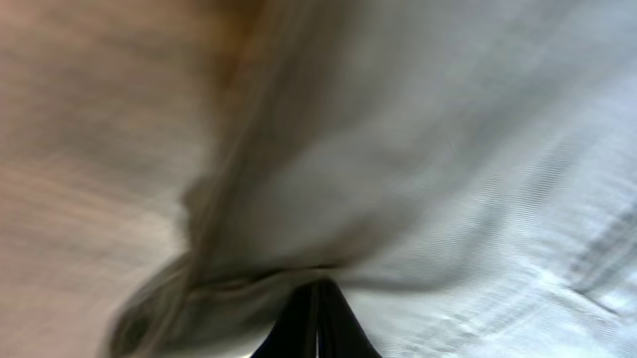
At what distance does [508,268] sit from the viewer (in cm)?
11.0

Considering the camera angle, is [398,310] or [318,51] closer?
[318,51]

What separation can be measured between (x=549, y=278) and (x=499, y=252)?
0.082 ft

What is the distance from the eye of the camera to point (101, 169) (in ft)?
0.27

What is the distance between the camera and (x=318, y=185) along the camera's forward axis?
9.2 cm

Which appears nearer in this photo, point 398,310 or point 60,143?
point 60,143

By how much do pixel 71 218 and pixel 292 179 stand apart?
0.06 m

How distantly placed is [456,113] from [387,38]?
0.03 metres

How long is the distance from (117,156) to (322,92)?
0.177 ft

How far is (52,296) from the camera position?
0.10 metres

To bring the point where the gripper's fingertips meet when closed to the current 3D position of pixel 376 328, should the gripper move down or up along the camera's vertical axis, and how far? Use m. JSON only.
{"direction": "down", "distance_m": 0.021}

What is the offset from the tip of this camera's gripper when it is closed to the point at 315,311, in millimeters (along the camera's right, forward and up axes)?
(0, -22, 4)

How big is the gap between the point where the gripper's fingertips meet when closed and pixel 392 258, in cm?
2.8

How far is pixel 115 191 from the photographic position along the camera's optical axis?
0.280 feet

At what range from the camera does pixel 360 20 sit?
0.07 metres

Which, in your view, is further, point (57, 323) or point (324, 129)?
point (57, 323)

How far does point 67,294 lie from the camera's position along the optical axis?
101 mm

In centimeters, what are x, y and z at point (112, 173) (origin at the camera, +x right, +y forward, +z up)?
(-5.3, 8.3, 0.2)

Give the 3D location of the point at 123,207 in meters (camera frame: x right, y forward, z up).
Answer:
(-0.053, 0.088, -0.007)

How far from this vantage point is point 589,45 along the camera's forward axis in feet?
0.25

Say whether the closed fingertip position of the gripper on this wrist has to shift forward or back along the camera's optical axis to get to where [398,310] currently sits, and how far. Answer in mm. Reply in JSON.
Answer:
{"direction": "forward", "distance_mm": 20}

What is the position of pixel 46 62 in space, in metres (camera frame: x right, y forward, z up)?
(-0.060, 0.070, 0.026)

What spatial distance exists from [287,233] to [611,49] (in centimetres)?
9.5

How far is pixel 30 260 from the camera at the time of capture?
94mm
